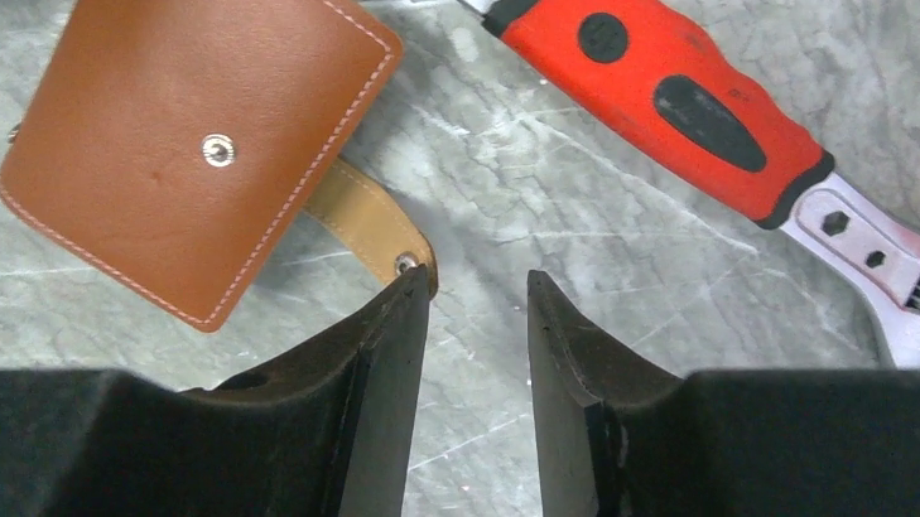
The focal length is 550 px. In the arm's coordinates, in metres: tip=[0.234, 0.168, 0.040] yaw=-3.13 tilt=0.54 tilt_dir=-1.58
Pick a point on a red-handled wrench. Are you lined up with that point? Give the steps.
Red-handled wrench: pixel (569, 9)
Spot straight below the gripper: (477, 236)
Gap right in the picture ≈ 0.026 m
Gap up in the picture ≈ 0.070 m
Picture right, in the arm's axes = (cos(yaw), sin(yaw)) = (cos(-3.13), sin(-3.13)) = (-1.000, -0.012)
Picture up, in the arm's axes = (-sin(yaw), cos(yaw)) = (0.012, -1.000)
Move = gap right · picture right + gap up · picture up = 0.026 · (-1.000, -0.012) + 0.070 · (0.012, -1.000) = (-0.025, -0.070) m
New position = tip + move = (0.234, 0.168) + (-0.025, -0.070) = (0.209, 0.098) m
Length of the move = √((-0.025)² + (-0.070)²) = 0.074 m
Lined up (within 0.02 m)? 0.074 ≥ 0.02, so no
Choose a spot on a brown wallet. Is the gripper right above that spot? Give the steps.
Brown wallet: pixel (220, 68)
Spot straight below the gripper: (477, 236)
Gap right in the picture ≈ -0.063 m
Gap up in the picture ≈ 0.056 m
Picture right, in the arm's axes = (cos(yaw), sin(yaw)) = (cos(-3.13), sin(-3.13)) = (-1.000, -0.012)
Picture up, in the arm's axes = (-sin(yaw), cos(yaw)) = (0.012, -1.000)
Move = gap right · picture right + gap up · picture up = -0.063 · (-1.000, -0.012) + 0.056 · (0.012, -1.000) = (0.064, -0.055) m
New position = tip + move = (0.234, 0.168) + (0.064, -0.055) = (0.298, 0.113) m
Length of the move = √(0.064² + (-0.055)²) = 0.084 m
Lined up (within 0.02 m)? 0.084 ≥ 0.02, so no
